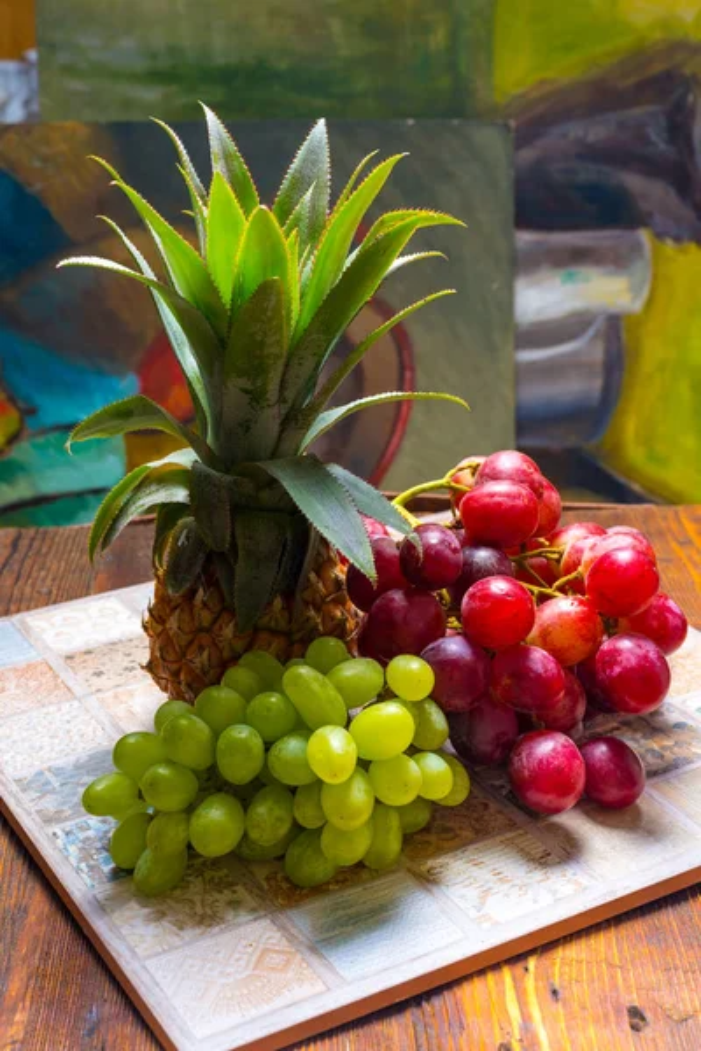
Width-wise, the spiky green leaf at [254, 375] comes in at 2.3 cm.
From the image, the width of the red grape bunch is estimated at 10.9 cm.
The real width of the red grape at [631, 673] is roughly 3.0 cm.
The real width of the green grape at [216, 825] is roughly 2.1 cm.
